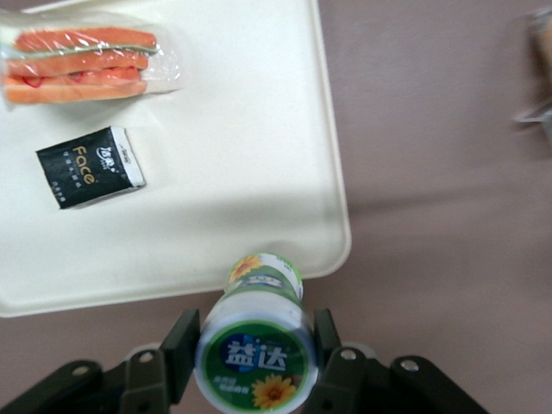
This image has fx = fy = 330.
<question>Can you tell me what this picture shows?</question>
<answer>A black gripper holds a white and green container near a white tray, which has a wrapped sandwich-like item and a small black packet on it, all on a brownish surface.</answer>
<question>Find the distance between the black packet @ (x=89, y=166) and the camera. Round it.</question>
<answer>approx. 28 cm</answer>
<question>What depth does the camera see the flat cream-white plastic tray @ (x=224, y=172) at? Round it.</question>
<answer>approx. 30 cm</answer>
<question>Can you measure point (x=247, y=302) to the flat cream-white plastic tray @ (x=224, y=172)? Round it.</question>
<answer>approx. 18 cm</answer>
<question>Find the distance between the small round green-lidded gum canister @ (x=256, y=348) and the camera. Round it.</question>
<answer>approx. 14 cm</answer>
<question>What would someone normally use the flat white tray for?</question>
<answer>It is normally used for holding or carrying things, such as food.</answer>
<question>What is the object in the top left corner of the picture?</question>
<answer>It looks like a sandwich or hot dog bun in clear plastic wrapping.</answer>
